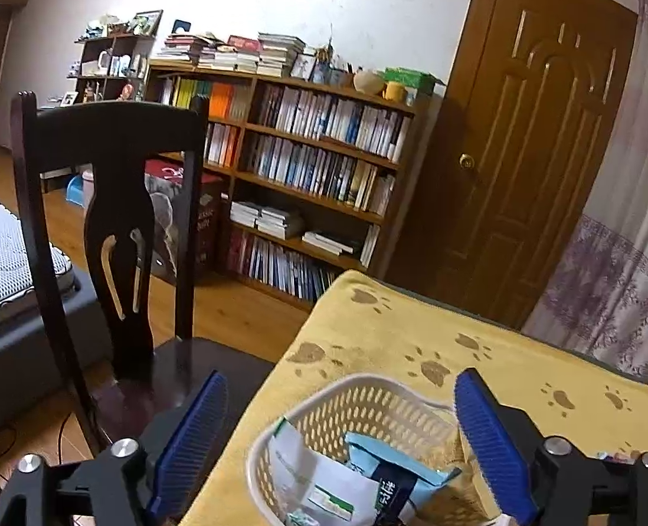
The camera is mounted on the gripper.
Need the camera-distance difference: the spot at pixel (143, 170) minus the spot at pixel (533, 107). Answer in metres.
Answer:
Approximately -0.80 m.
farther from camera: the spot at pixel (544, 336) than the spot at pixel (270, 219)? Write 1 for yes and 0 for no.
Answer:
0
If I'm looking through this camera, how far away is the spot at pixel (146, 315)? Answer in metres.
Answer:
Approximately 0.66 m.
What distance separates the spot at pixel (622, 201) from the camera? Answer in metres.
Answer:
Approximately 1.03 m.
